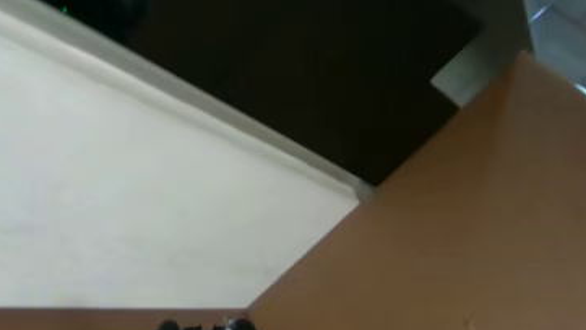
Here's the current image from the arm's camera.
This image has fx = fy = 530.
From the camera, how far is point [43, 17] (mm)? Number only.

430

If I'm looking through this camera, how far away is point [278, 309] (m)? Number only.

1.159

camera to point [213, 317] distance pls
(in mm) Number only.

1065

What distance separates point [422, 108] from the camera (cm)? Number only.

118.2

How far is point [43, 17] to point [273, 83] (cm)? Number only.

41.4

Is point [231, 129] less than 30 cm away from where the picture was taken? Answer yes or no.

no

